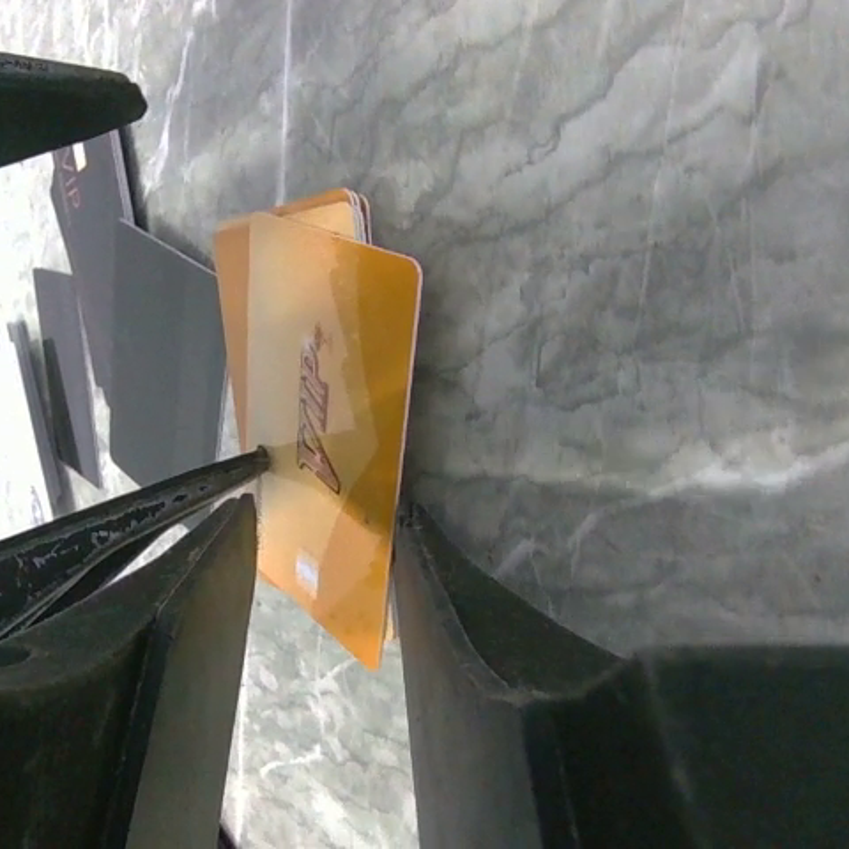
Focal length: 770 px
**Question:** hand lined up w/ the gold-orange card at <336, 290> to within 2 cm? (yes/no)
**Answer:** no

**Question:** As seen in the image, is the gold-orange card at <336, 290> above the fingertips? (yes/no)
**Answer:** yes

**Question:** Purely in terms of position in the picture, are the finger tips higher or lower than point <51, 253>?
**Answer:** lower

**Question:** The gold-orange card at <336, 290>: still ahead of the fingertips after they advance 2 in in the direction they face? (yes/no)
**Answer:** no

